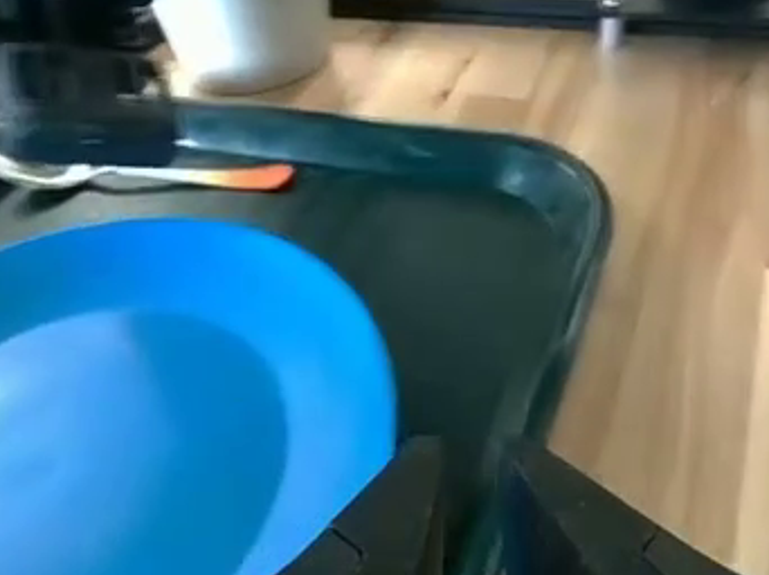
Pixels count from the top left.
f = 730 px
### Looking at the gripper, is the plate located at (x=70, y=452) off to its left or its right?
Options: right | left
left

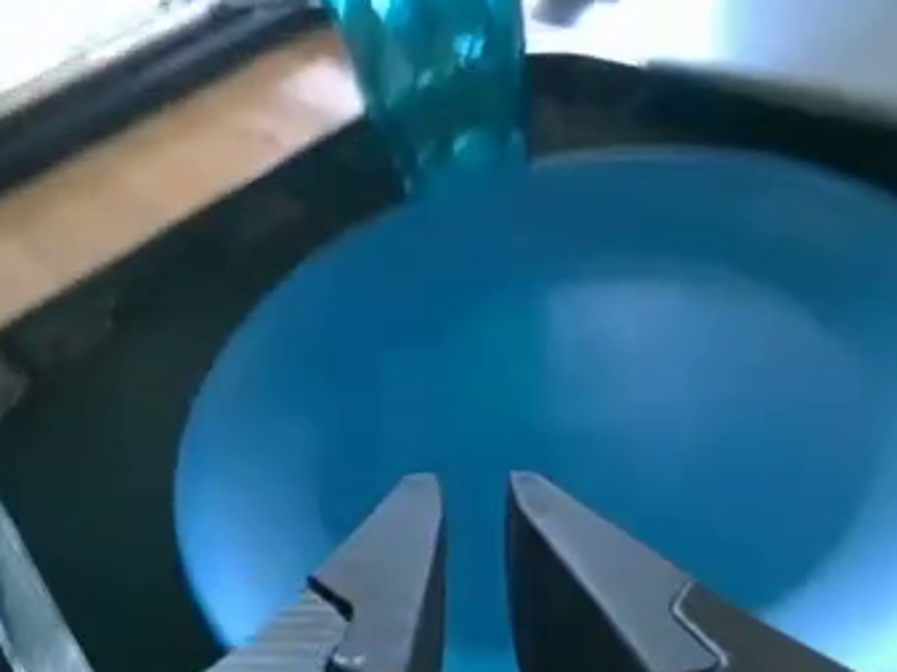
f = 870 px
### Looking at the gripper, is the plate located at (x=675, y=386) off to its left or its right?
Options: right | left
right

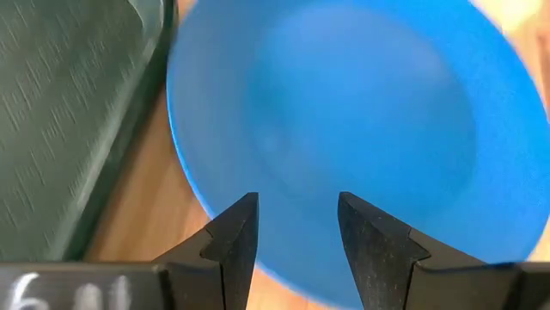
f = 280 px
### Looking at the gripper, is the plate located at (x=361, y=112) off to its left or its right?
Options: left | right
right

